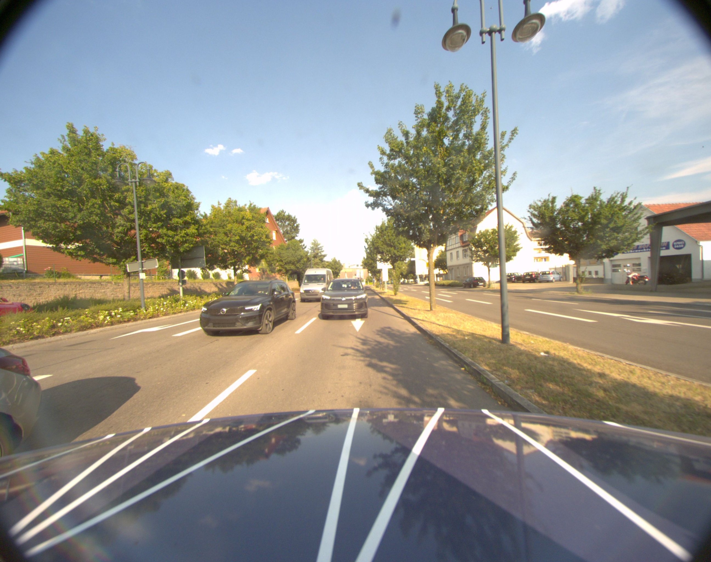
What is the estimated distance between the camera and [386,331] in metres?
7.89

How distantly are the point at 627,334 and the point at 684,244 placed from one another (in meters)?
27.0

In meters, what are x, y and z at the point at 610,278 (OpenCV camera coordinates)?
(29.06, -0.63, 28.58)

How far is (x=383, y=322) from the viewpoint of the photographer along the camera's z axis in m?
9.41

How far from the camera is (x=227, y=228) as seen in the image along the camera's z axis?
20297 millimetres

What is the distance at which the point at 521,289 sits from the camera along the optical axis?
25.0 meters

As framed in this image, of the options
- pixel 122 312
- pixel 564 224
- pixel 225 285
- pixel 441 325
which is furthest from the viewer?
pixel 225 285

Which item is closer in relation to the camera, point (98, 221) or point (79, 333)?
point (79, 333)

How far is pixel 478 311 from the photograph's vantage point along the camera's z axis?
37.3 ft

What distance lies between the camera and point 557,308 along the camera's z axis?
11.7 meters

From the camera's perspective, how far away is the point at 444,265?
5686 cm

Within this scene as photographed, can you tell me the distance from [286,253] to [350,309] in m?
23.9

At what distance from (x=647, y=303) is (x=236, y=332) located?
18.5 m

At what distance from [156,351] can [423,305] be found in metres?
11.4

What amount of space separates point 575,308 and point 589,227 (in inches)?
309

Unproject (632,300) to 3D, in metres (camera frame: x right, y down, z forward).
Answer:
(14.81, 0.91, 13.44)

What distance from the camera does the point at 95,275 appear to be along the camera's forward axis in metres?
21.4

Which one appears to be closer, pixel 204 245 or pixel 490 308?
pixel 490 308

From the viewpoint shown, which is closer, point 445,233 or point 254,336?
point 254,336

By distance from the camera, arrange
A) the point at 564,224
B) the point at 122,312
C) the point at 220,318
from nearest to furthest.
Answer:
the point at 220,318, the point at 122,312, the point at 564,224

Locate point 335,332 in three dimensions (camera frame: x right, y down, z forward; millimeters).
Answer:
(-684, 1560, 7987)

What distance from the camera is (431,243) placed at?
891 cm

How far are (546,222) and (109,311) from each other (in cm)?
2575
